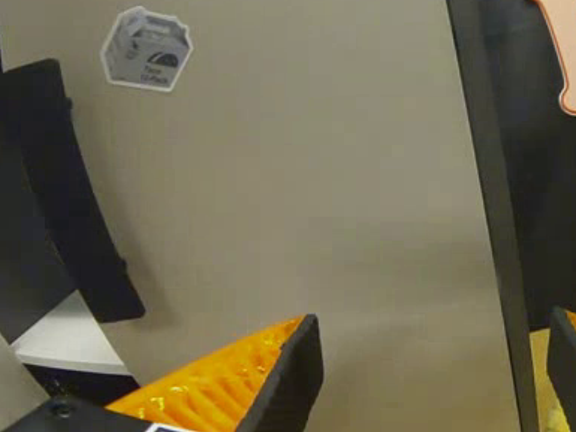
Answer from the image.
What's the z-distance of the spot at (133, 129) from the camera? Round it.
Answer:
Approx. 23 cm
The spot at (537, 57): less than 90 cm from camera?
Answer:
Yep
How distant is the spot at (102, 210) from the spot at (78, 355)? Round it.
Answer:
Approx. 26 cm
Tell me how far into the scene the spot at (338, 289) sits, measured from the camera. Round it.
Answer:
Approx. 27 cm
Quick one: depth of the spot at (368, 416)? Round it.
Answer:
Approx. 32 cm
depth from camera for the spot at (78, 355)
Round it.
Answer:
Approx. 41 cm
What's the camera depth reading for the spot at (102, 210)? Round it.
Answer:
Approx. 24 cm
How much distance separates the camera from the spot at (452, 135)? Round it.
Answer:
Approx. 24 cm
